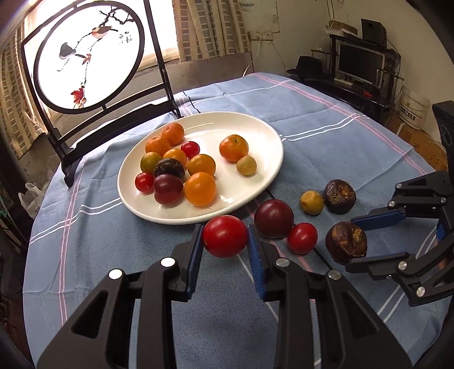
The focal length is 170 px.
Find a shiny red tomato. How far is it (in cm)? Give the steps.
Pixel: (225, 236)
Edge pixels: (203, 236), (247, 236)
Span in the image = 247 - 203 = 44 px
Real span ~ 2.9 cm
Depth = focal length * real span / span in the image = 170 * 2.9 / 44 = 11.2 cm
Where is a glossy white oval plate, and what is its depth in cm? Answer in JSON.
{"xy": [255, 147], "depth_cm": 27.4}
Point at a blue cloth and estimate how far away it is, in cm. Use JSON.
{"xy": [326, 136], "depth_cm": 29.0}
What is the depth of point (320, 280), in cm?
6.8
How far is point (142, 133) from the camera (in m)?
0.413
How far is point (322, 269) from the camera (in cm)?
14.0
